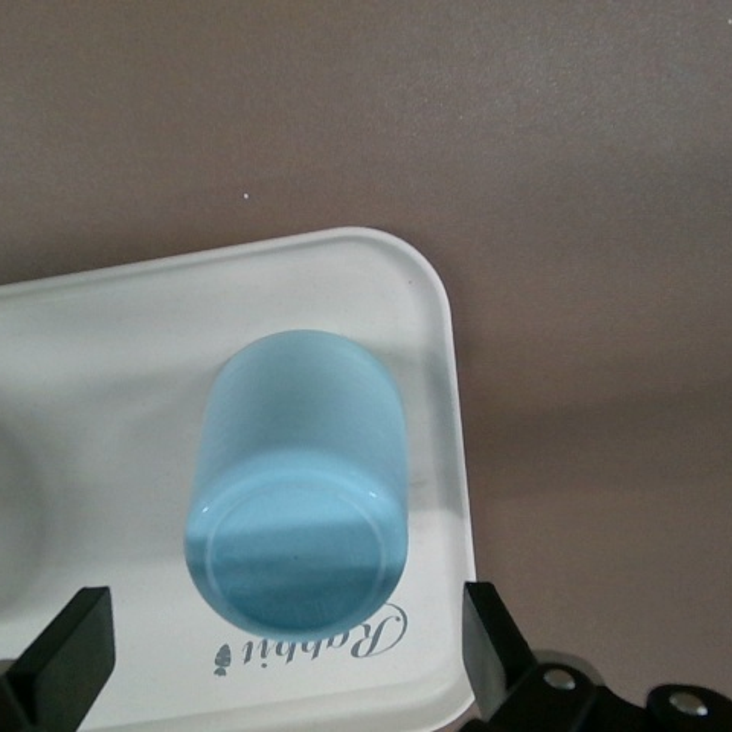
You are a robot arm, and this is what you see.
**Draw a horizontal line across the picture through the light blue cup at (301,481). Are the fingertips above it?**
No.

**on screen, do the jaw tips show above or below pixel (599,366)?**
Below.

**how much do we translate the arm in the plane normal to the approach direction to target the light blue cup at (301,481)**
0.2 in to the right, then 1.6 in up.

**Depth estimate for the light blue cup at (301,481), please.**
~5.4 in.

